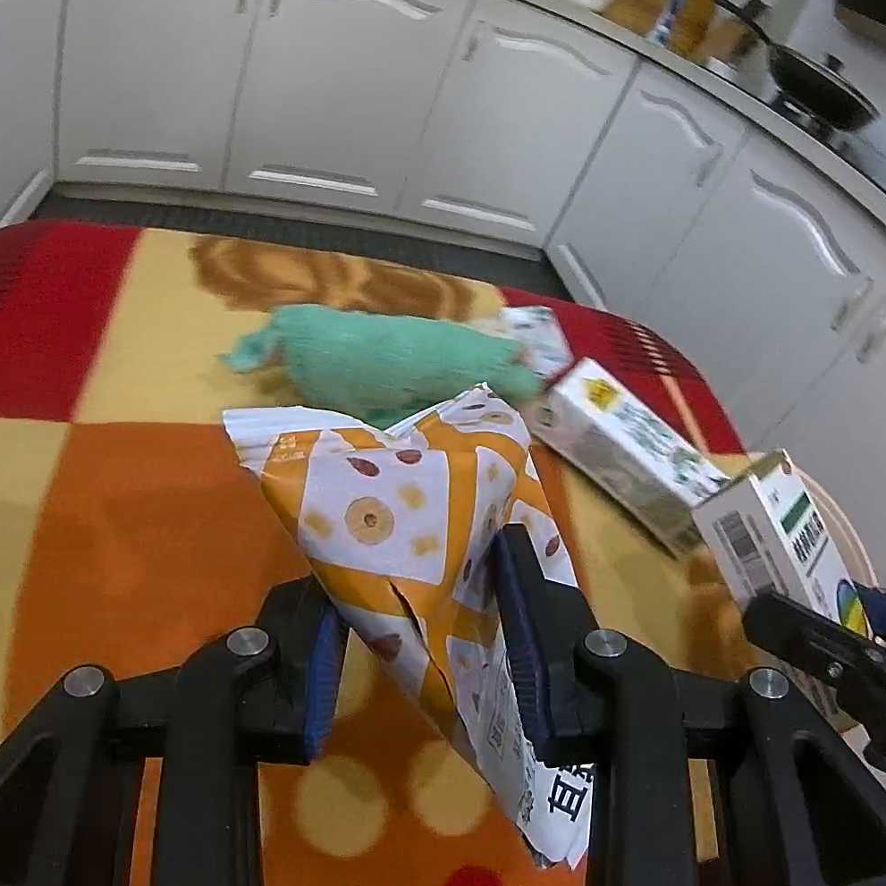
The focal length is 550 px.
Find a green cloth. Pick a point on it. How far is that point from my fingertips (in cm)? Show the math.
Where the fingertips would meet: pixel (424, 552), depth ≈ 13.1 cm
Green cloth: pixel (375, 367), depth ≈ 23.3 cm
Ahead = object depth - fingertip depth = 23.3 - 13.1 = 10.2 cm
Right of the fingertips ≈ -2.1 cm
Down from the fingertips ≈ -5.2 cm
Total distance = √(ahead² + right² + down²) = √(10.2² + (-2.1)² + (-5.2)²) = 11.6 cm
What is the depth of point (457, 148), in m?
1.286
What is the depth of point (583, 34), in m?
1.074
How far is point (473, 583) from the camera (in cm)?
11.0
